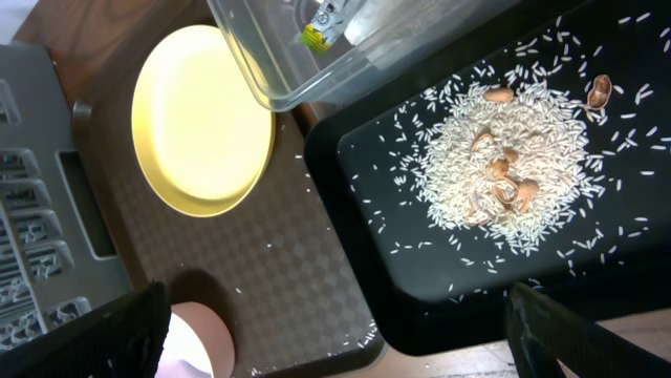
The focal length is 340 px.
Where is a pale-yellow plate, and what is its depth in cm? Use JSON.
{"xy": [203, 127], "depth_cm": 35.1}
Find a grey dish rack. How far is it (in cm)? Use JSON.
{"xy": [64, 276], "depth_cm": 37.6}
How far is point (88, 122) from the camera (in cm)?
43.4
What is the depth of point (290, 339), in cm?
33.6
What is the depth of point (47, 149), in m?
0.413
